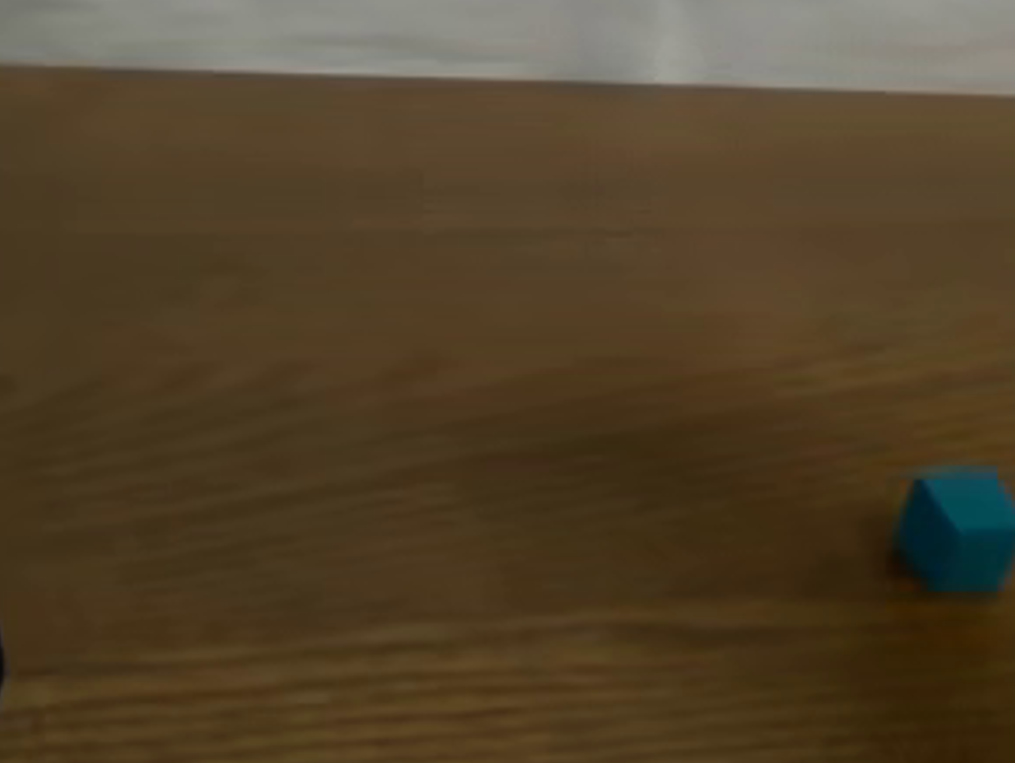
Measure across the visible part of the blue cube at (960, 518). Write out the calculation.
Physical size ≈ 3.7 cm
Edge pixels: (960, 467), (960, 589)
Size in pixels = 589 − 467 = 122 px
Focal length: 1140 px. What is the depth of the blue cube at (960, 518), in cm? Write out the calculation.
Depth = focal length × physical size / size in pixels = 1140 × 3.7 / 122 = 34.6 cm
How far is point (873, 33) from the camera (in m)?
0.703
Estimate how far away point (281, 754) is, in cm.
27.5
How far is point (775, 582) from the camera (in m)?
0.346
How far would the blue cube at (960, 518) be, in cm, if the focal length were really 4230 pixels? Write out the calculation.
Depth = focal length × physical size / size in pixels = 4230 × 3.7 / 122 = 128.3 cm
